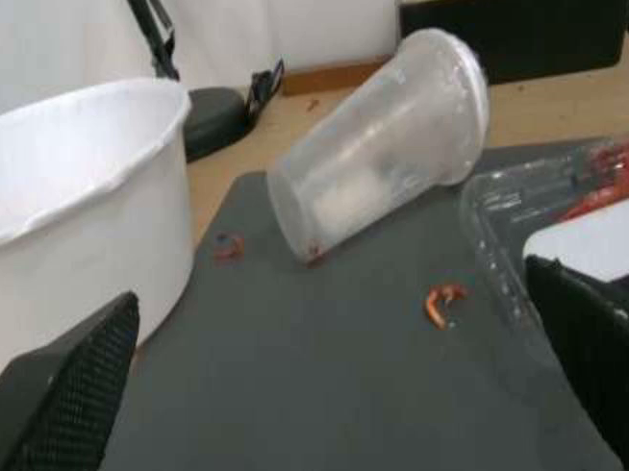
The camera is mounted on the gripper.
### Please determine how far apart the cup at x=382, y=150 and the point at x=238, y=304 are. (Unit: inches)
4.9

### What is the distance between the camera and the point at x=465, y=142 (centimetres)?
32.6

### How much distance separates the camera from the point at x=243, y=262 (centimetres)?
34.2

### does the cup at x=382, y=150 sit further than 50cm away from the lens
No.

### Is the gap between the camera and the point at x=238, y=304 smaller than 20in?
Yes.

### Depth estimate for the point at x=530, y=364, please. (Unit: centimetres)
23.0

